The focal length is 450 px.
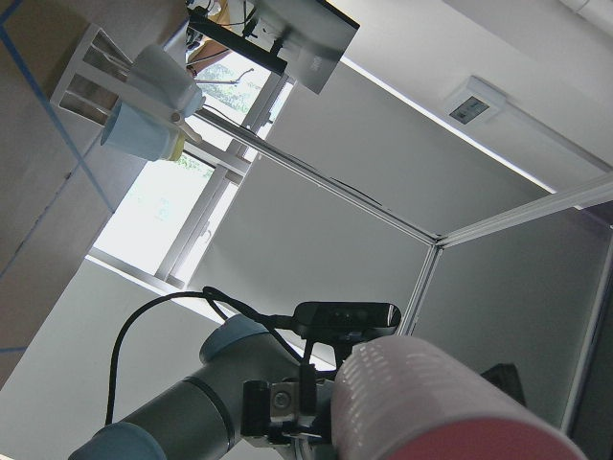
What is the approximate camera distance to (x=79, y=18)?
23.94 inches

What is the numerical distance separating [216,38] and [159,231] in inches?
66.19

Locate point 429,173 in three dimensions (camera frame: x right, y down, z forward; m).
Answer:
(0.783, -0.375, 2.849)

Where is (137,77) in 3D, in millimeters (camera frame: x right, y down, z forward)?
(-246, -226, 646)

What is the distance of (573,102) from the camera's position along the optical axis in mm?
2265

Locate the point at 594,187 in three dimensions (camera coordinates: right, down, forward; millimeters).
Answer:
(567, -89, 876)

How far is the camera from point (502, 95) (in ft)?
8.012

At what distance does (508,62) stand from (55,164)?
2195mm

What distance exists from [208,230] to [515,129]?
1.901 meters

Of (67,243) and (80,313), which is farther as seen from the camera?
(80,313)

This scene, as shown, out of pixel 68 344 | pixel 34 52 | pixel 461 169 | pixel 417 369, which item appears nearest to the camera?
pixel 417 369

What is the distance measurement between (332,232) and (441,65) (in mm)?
1103

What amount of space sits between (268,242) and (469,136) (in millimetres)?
1475

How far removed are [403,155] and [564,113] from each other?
2.955ft

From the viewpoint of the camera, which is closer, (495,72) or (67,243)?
(67,243)

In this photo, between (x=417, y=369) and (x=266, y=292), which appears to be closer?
(x=417, y=369)

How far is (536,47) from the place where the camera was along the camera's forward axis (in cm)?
215.7

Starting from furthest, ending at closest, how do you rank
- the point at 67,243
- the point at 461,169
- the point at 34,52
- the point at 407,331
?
the point at 461,169 > the point at 407,331 > the point at 67,243 > the point at 34,52

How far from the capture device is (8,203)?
0.674 metres

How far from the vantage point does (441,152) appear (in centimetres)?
288.2

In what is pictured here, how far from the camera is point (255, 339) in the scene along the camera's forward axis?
43.2 centimetres

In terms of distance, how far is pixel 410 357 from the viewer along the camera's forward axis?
187mm

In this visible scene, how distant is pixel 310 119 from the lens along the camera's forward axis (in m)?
2.752
